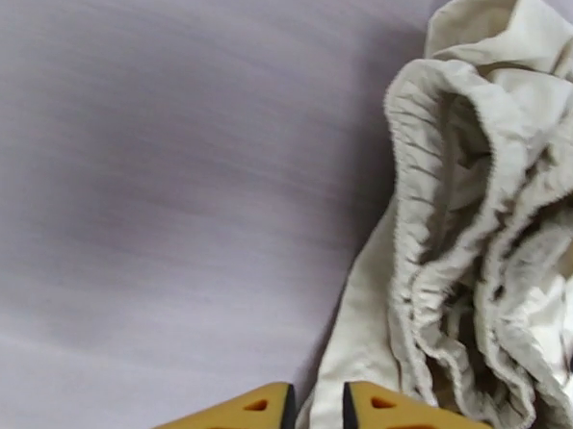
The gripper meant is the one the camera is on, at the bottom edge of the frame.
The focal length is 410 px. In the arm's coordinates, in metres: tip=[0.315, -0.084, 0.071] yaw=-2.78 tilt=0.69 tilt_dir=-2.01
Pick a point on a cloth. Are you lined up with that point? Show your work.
Cloth: pixel (479, 281)
Spot straight below the gripper: (221, 334)
Offset right in the picture ≈ 0.085 m
Offset up in the picture ≈ 0.020 m
Picture right, in the arm's axes = (cos(yaw), sin(yaw)) = (cos(-2.78), sin(-2.78)) = (-0.935, -0.354)
Picture up, in the arm's axes = (-sin(yaw), cos(yaw)) = (0.354, -0.935)
Move = offset right * picture right + offset up * picture up = 0.085 * (-0.935, -0.354) + 0.020 * (0.354, -0.935) = (-0.072, -0.049) m
Goal = tip + move = (0.315, -0.084) + (-0.072, -0.049) = (0.243, -0.133) m
Length of the move = sqrt((-0.072)^2 + (-0.049)^2) = 0.087 m
Lined up (within 0.02 m)? 0.087 >= 0.02, so no
